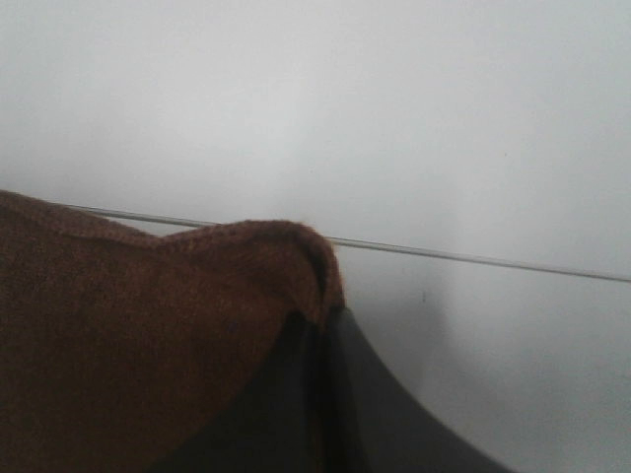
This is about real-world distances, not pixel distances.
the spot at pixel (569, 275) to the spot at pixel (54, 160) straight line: 26 centimetres.
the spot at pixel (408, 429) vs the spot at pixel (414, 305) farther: The spot at pixel (414, 305).
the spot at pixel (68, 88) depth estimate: 31 centimetres.
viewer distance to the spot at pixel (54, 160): 28 centimetres.
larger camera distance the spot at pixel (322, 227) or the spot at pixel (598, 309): The spot at pixel (322, 227).
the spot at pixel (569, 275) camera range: 18 centimetres.
